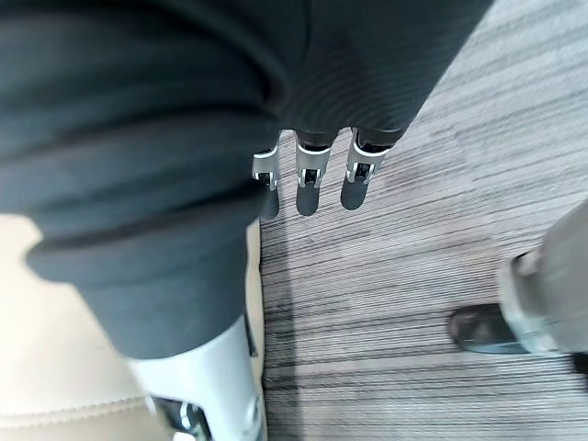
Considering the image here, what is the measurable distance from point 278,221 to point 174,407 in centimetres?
58.5

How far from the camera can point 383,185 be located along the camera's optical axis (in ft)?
1.787

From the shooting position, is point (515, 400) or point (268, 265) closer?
point (515, 400)

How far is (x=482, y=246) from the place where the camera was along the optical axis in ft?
1.456

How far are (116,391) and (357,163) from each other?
10.89 inches

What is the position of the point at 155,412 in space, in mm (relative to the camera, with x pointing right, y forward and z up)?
(-31, 65, -42)

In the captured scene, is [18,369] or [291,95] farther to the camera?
[18,369]

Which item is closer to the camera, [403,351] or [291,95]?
[291,95]

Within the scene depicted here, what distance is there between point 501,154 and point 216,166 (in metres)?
0.568

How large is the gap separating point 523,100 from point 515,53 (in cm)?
10.5

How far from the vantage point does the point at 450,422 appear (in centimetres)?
41.8

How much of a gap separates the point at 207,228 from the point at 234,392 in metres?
0.042

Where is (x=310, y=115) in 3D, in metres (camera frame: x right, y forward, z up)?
(0.006, 0.075, 0.032)

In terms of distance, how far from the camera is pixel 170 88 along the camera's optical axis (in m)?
0.042

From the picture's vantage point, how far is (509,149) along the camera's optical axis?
46.0 cm

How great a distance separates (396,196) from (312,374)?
14.66 inches

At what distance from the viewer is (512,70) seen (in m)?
0.492

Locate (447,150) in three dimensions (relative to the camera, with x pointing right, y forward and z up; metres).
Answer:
(0.294, 0.505, 0.151)

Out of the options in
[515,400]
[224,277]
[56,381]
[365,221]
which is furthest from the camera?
[365,221]

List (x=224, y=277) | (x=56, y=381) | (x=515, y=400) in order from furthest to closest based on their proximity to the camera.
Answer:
(x=515, y=400) > (x=56, y=381) > (x=224, y=277)

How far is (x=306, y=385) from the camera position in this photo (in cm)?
52.3

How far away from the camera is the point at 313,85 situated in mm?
64

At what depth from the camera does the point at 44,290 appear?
0.256 meters
